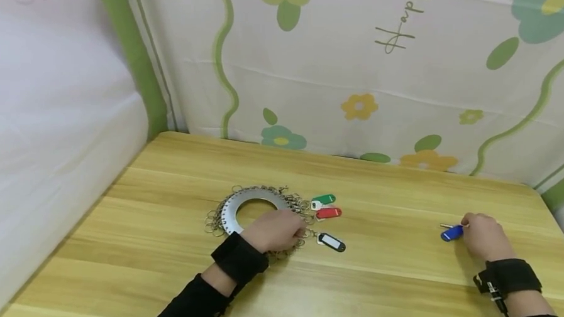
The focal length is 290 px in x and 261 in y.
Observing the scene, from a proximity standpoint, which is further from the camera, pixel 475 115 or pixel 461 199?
pixel 461 199

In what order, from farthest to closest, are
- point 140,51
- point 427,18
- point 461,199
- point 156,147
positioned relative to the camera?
point 156,147 → point 461,199 → point 140,51 → point 427,18

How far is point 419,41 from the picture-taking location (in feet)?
1.596

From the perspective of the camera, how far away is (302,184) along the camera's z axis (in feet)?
2.202

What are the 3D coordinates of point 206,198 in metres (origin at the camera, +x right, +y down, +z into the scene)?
(-0.157, 0.093, 0.639)

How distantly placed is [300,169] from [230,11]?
395mm

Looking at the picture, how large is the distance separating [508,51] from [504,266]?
1.299 feet

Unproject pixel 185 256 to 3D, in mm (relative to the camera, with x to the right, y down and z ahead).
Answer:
(-169, 194, 547)

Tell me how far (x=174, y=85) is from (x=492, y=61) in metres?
0.659

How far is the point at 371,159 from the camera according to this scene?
736mm

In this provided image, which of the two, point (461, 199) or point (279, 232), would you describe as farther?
point (461, 199)

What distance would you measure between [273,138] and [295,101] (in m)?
0.148

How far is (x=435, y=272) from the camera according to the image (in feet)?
1.738

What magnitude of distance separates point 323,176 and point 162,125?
17.11 inches

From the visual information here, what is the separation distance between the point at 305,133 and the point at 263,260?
0.371 m

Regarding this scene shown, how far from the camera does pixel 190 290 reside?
0.441 m

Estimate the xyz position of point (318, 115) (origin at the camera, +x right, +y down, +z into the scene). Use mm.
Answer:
(86, -109, 663)

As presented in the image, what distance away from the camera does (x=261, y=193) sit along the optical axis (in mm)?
632

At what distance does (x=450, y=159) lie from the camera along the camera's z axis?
2.275 feet

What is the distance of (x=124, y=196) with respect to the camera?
636 mm

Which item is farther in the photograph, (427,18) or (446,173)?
(446,173)

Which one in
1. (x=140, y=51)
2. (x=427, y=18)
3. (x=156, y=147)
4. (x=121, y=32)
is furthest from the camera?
(x=156, y=147)

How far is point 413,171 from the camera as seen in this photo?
728 mm
